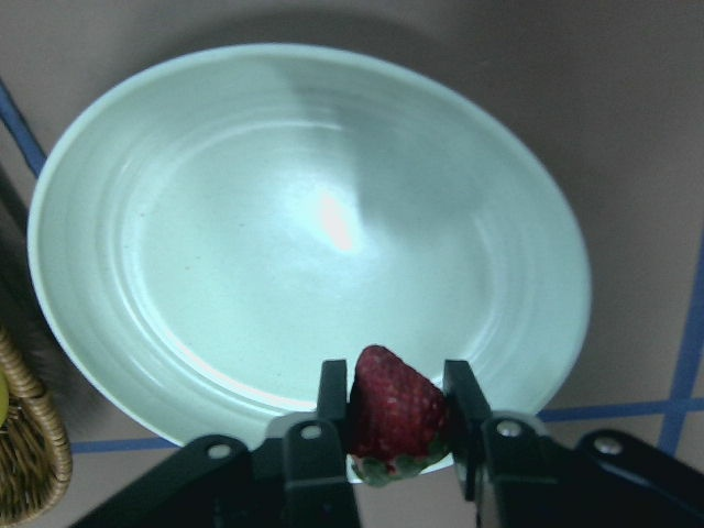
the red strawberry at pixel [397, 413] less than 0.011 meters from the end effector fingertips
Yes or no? No.
